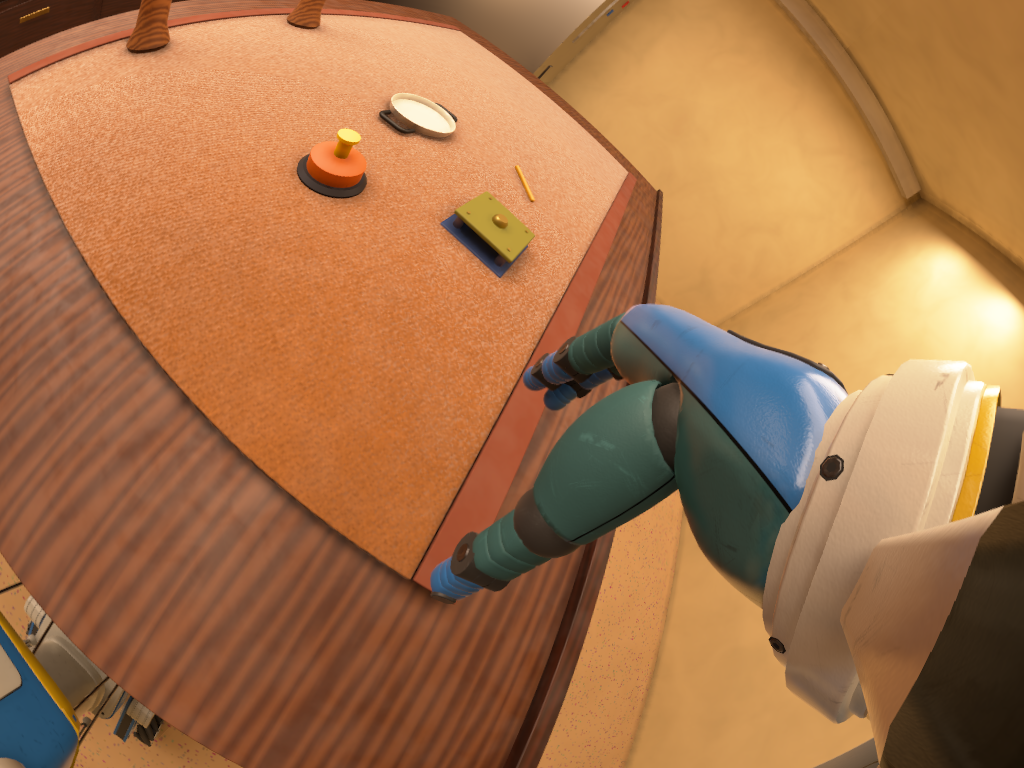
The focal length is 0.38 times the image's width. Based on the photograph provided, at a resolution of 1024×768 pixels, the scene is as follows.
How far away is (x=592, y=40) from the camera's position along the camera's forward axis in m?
2.233

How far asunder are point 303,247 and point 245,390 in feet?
0.629

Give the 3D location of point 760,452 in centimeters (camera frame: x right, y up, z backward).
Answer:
(4.0, -1.1, -5.3)

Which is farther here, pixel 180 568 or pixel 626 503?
pixel 180 568

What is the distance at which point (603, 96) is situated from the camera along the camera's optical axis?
255.7cm

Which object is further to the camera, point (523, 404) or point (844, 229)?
point (844, 229)

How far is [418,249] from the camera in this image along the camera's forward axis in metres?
0.503

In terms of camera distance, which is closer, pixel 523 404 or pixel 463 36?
pixel 523 404

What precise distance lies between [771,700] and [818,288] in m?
3.098

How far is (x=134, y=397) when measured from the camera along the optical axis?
22.6 centimetres

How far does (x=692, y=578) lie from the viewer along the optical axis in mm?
1931

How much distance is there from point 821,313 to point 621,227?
8.167ft

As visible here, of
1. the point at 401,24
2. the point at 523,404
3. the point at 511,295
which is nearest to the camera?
the point at 523,404

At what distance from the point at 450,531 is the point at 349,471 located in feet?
0.373

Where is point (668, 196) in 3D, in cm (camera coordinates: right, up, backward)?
(138.8, 166.3, -295.2)

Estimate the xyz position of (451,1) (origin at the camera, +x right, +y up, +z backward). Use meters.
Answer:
(-0.457, 2.889, -1.864)

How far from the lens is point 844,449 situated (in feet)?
0.130

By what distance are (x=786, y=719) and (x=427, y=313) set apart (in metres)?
2.037

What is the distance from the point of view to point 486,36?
2.030m

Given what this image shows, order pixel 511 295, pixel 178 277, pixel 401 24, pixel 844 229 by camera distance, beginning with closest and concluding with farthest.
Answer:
pixel 178 277 → pixel 511 295 → pixel 401 24 → pixel 844 229

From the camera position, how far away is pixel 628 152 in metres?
2.824

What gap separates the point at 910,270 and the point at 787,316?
48.11 inches

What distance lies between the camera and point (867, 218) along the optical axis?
7.168 feet
